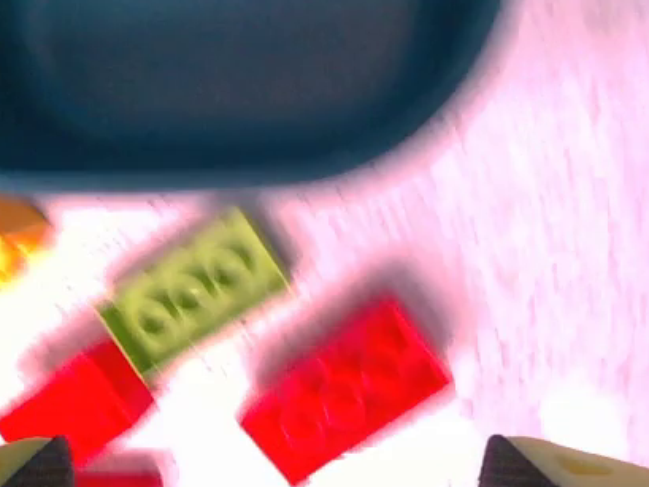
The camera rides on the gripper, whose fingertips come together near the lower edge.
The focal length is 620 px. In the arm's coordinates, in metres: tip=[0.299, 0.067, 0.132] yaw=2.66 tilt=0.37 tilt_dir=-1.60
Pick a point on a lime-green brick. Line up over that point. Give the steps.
Lime-green brick: pixel (210, 279)
Spot straight below the gripper: (335, 295)
Gap right in the picture ≈ -0.041 m
Gap up in the picture ≈ 0.007 m
Picture right, in the arm's axes = (cos(yaw), sin(yaw)) = (cos(2.66), sin(2.66)) = (-0.886, 0.463)
Picture up, in the arm's axes = (-sin(yaw), cos(yaw)) = (-0.463, -0.886)
Move = gap right × picture right + gap up × picture up = -0.041 × (-0.886, 0.463) + 0.007 × (-0.463, -0.886) = (0.033, -0.025) m
Goal = tip + move = (0.299, 0.067) + (0.033, -0.025) = (0.332, 0.042) m
Distance to move = √(0.033² + (-0.025)²) = 0.041 m
Lined up to begin with (within 0.02 m)? 0.041 ≥ 0.02, so no
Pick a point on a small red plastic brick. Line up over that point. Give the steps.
Small red plastic brick: pixel (376, 370)
Spot straight below the gripper: (335, 295)
Gap right in the picture ≈ 0.014 m
Gap up in the picture ≈ -0.019 m
Picture right, in the arm's axes = (cos(yaw), sin(yaw)) = (cos(2.66), sin(2.66)) = (-0.886, 0.463)
Picture up, in the arm's axes = (-sin(yaw), cos(yaw)) = (-0.463, -0.886)
Move = gap right × picture right + gap up × picture up = 0.014 × (-0.886, 0.463) + (-0.019) × (-0.463, -0.886) = (-0.004, 0.023) m
Goal = tip + move = (0.299, 0.067) + (-0.004, 0.023) = (0.295, 0.090) m
Distance to move = √((-0.004)² + 0.023²) = 0.023 m
Lined up to begin with (within 0.02 m)? 0.023 ≥ 0.02, so no
